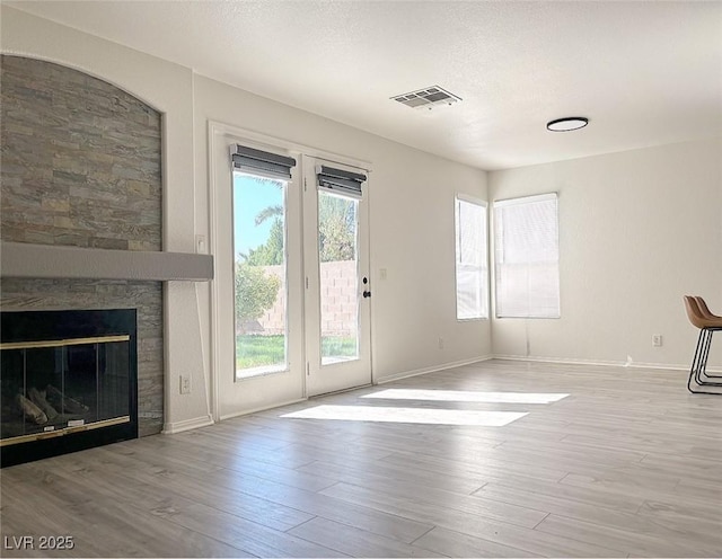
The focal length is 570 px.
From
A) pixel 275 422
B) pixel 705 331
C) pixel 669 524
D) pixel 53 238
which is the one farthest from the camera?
pixel 705 331

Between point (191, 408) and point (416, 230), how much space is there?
3311 mm

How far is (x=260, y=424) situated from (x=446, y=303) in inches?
133

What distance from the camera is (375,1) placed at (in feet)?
10.2

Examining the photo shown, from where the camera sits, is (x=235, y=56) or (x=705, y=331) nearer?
(x=235, y=56)

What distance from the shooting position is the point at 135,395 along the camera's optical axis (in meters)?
3.62

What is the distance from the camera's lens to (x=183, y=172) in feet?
12.9

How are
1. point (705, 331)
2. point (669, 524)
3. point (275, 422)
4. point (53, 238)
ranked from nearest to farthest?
point (669, 524)
point (53, 238)
point (275, 422)
point (705, 331)

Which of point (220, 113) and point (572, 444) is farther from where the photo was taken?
point (220, 113)

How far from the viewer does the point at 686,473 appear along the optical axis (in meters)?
2.71

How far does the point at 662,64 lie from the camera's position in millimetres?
4027

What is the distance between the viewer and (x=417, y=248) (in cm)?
630

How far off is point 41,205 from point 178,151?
1011 mm

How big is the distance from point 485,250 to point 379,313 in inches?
101

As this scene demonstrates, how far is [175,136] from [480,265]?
4.68 metres

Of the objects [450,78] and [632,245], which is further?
[632,245]

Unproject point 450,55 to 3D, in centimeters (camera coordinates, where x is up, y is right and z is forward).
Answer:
(151, 60, 382)

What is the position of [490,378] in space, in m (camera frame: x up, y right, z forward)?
(-1.02, 1.33, 5.85)

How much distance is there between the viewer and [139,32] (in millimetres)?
3436

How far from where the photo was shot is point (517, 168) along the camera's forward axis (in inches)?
293

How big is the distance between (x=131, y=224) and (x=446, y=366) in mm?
4130

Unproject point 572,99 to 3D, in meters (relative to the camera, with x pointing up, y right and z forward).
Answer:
(1.51, 1.78, 4.77)

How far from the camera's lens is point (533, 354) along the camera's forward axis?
7.32 meters
